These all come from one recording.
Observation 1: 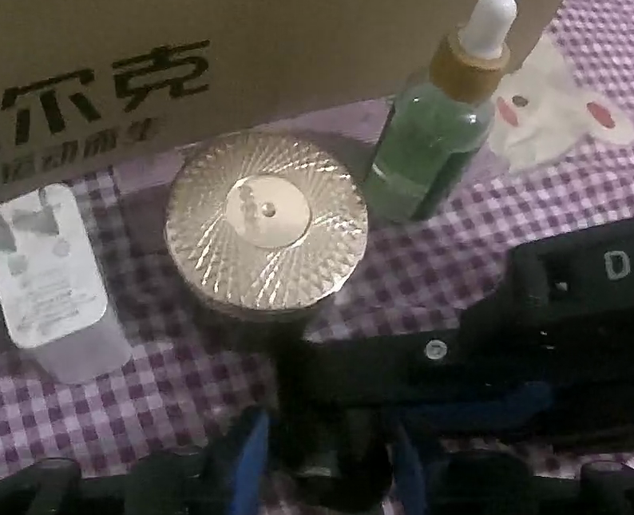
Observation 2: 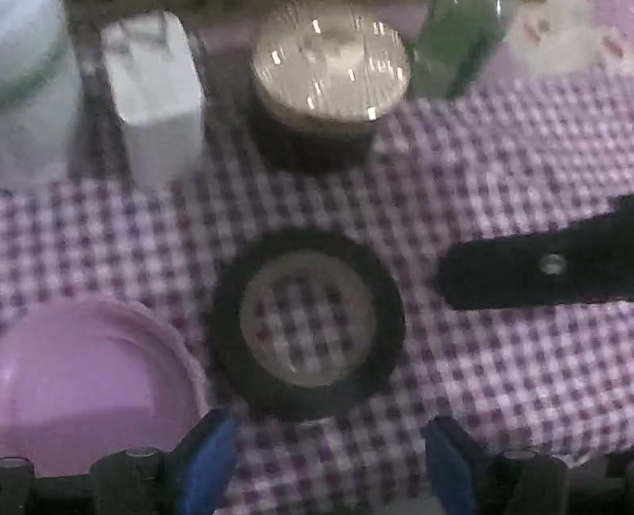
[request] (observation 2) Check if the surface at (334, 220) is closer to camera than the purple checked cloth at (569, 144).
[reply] yes
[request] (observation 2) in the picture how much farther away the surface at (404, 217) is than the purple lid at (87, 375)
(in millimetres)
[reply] 42 mm
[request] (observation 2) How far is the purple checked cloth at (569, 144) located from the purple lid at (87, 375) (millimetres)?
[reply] 218 mm
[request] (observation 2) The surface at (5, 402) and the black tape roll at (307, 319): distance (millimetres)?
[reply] 101 mm
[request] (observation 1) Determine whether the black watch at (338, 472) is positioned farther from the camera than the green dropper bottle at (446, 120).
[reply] no
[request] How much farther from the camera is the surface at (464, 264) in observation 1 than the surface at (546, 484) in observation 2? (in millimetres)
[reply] 119 mm
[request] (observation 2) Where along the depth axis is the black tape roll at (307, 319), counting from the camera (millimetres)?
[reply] 196 mm
